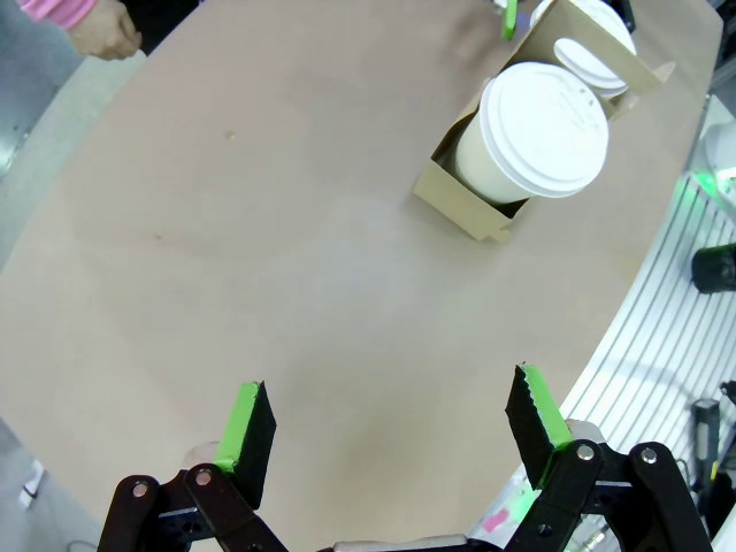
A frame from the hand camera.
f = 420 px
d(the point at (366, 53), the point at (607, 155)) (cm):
29.9
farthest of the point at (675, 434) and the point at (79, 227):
point at (675, 434)
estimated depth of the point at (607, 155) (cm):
41.4
